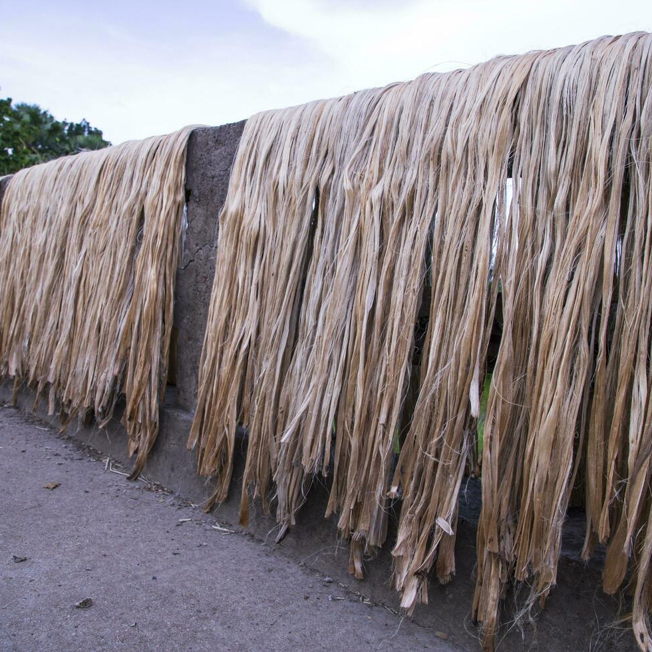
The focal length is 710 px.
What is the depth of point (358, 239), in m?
1.508
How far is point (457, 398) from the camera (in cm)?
132.5
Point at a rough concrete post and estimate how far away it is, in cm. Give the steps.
Location: (199, 248)
Endpoints: (179, 406), (215, 127)
Size in the image = √((215 − 179)² + (406 − 127)²) = 281 px
True size ≈ 80.0 cm
Depth = focal length × true size / size in the image = 710 × 80.0 / 281 = 202.1 cm
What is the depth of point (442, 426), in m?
1.343
